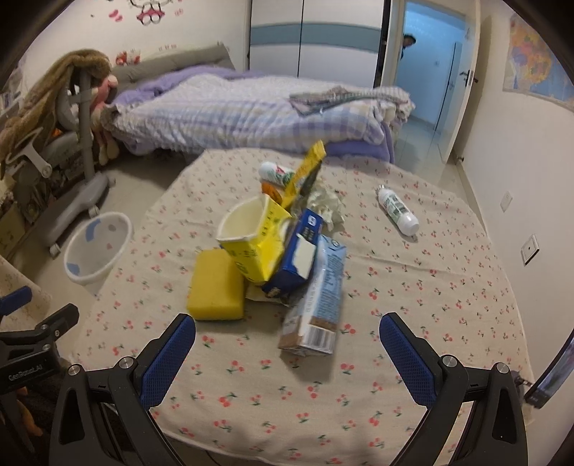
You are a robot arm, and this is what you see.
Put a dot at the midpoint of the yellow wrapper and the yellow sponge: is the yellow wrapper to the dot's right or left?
right
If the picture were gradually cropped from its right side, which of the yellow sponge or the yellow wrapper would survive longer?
the yellow sponge
